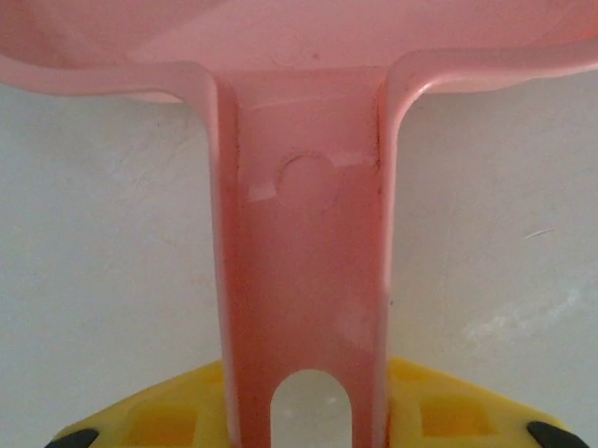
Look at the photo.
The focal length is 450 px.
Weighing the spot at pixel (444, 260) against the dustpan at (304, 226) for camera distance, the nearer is the dustpan at (304, 226).
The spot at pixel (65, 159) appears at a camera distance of 110 millimetres.
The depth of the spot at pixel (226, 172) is 65 millimetres.
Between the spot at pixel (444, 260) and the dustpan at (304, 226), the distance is 48 millimetres.
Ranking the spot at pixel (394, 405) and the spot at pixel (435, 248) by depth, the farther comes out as the spot at pixel (435, 248).
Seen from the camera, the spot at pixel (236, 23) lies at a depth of 95 millimetres.
